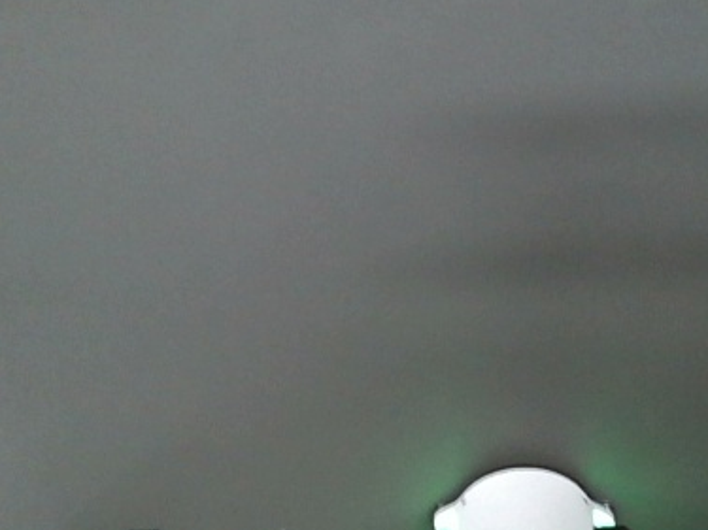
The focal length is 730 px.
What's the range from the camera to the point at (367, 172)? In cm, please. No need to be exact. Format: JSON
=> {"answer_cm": 60}
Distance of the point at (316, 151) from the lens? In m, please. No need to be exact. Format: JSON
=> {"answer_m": 0.60}
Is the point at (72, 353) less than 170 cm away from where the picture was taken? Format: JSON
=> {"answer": true}
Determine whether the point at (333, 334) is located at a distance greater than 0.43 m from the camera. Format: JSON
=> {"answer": true}
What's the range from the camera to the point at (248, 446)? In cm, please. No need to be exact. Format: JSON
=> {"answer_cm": 75}
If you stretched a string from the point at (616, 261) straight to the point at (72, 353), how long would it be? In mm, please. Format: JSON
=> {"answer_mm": 512}
